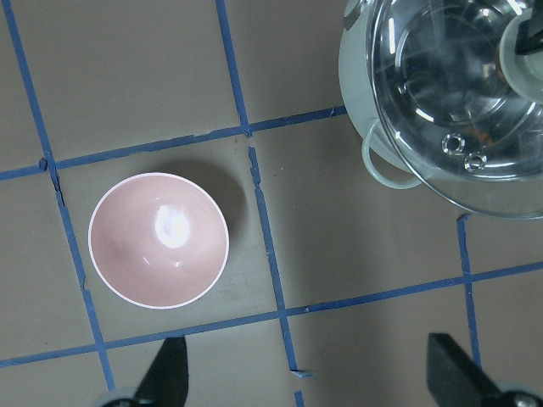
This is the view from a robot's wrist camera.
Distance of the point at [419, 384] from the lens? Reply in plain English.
By my estimate, the point at [419, 384] is 51.9 cm from the camera.
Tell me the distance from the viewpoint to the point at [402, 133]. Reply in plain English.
The estimated depth of the point at [402, 133] from the camera is 34.4 cm.
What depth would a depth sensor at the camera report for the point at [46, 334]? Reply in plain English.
From where the picture was taken, the point at [46, 334] is about 50.3 cm away.
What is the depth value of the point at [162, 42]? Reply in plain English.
The point at [162, 42] has a depth from the camera of 44.7 cm.
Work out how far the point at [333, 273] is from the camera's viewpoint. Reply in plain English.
From where the picture was taken, the point at [333, 273] is about 49.3 cm away.
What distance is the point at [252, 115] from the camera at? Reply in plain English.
Measured from the camera, the point at [252, 115] is 46.2 cm away.
